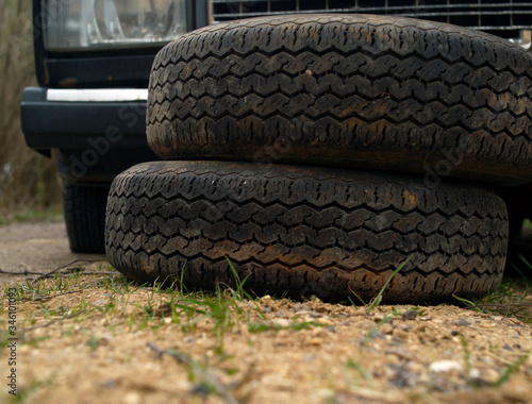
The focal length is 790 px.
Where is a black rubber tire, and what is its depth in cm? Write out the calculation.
Location: (303, 232)
Endpoints: (109, 216), (504, 245)
Apparent span = √((504 - 109)² + (245 - 216)²) = 396 px
Actual span ≈ 58.6 cm
Depth = focal length · actual span / apparent span = 790 · 58.6 / 396 = 116.9 cm
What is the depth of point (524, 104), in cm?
119.4
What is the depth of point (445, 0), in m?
1.439
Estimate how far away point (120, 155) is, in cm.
160.2
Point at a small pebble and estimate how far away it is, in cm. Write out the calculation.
Location: (445, 366)
Endpoints: (429, 367), (461, 365)
Apparent span = √((461 - 429)² + (367 - 365)²) = 32 px
Actual span ≈ 3.7 cm
Depth = focal length · actual span / apparent span = 790 · 3.7 / 32 = 91.3 cm
